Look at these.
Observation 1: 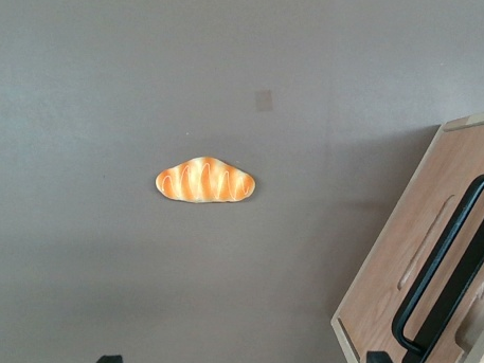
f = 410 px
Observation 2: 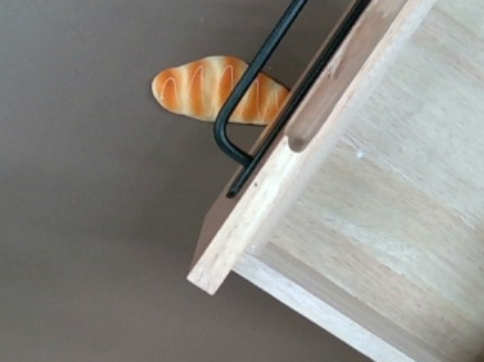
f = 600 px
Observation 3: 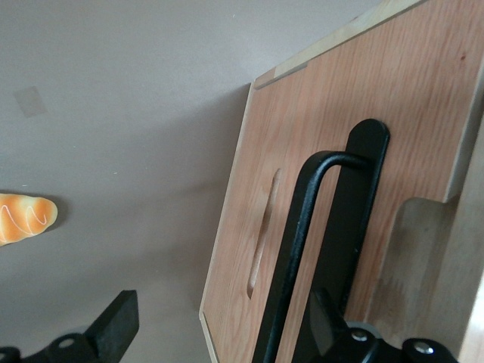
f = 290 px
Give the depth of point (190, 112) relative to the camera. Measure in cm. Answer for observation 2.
56.6 centimetres

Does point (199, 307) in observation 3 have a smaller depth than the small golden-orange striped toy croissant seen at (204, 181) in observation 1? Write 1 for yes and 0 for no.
1

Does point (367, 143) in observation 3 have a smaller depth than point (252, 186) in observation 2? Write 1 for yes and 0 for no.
1

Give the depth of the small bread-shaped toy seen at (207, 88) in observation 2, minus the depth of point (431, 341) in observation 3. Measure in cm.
45.6 centimetres

